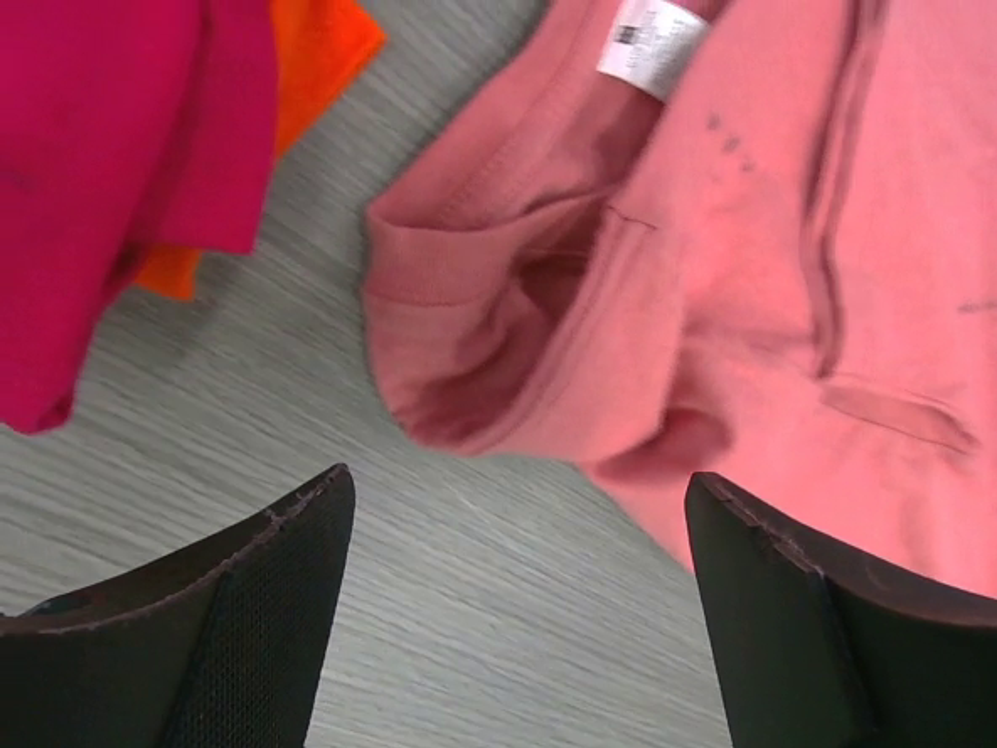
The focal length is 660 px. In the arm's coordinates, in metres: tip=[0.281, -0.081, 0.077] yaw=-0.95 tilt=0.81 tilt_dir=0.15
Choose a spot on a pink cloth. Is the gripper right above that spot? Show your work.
Pink cloth: pixel (140, 105)
Spot straight below the gripper: (465, 450)
Gap right in the image ≈ -0.070 m
Gap up in the image ≈ 0.076 m
Image right, in the arm's axes = (cos(yaw), sin(yaw)) = (cos(-0.95), sin(-0.95)) = (0.582, -0.813)
Image up, in the arm's axes = (-sin(yaw), cos(yaw)) = (0.813, 0.582)
Move = gap right * image right + gap up * image up = -0.070 * (0.582, -0.813) + 0.076 * (0.813, 0.582) = (0.021, 0.101) m
New position = tip + move = (0.281, -0.081) + (0.021, 0.101) = (0.302, 0.020) m
Length of the move = sqrt(0.021^2 + 0.101^2) = 0.103 m
Lined up (within 0.02 m)? 0.103 >= 0.02, so no
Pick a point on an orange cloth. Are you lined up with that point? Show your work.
Orange cloth: pixel (327, 37)
Spot straight below the gripper: (465, 450)
Gap right in the image ≈ -0.032 m
Gap up in the image ≈ 0.103 m
Image right, in the arm's axes = (cos(yaw), sin(yaw)) = (cos(-0.95), sin(-0.95)) = (0.582, -0.813)
Image up, in the arm's axes = (-sin(yaw), cos(yaw)) = (0.813, 0.582)
Move = gap right * image right + gap up * image up = -0.032 * (0.582, -0.813) + 0.103 * (0.813, 0.582) = (0.065, 0.086) m
New position = tip + move = (0.281, -0.081) + (0.065, 0.086) = (0.346, 0.005) m
Length of the move = sqrt(0.065^2 + 0.086^2) = 0.108 m
Lined up (within 0.02 m)? 0.108 >= 0.02, so no
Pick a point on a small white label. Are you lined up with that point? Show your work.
Small white label: pixel (657, 34)
Spot straight below the gripper: (465, 450)
Gap right in the image ≈ 0.069 m
Gap up in the image ≈ 0.122 m
Image right, in the arm's axes = (cos(yaw), sin(yaw)) = (cos(-0.95), sin(-0.95)) = (0.582, -0.813)
Image up, in the arm's axes = (-sin(yaw), cos(yaw)) = (0.813, 0.582)
Move = gap right * image right + gap up * image up = 0.069 * (0.582, -0.813) + 0.122 * (0.813, 0.582) = (0.139, 0.015) m
New position = tip + move = (0.281, -0.081) + (0.139, 0.015) = (0.420, -0.066) m
Length of the move = sqrt(0.139^2 + 0.015^2) = 0.140 m
Lined up (within 0.02 m)? 0.140 >= 0.02, so no
